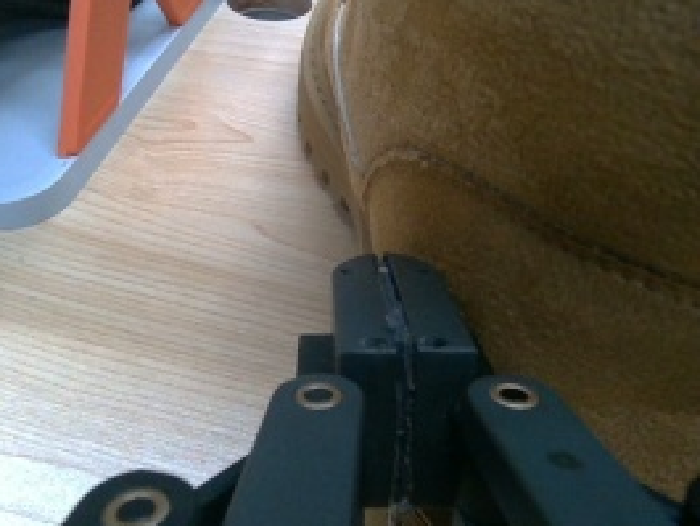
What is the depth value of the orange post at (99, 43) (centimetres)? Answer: 20.4 cm.
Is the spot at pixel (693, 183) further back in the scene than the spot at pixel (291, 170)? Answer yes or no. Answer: No.
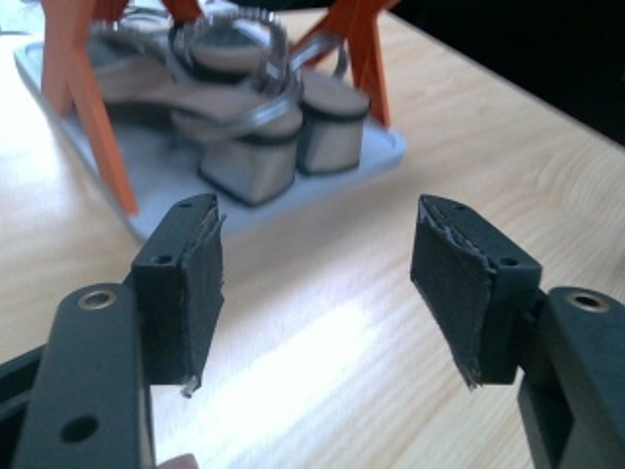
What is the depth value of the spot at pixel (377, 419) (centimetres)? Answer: 20.7 cm.
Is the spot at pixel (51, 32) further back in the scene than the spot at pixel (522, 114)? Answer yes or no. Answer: No.
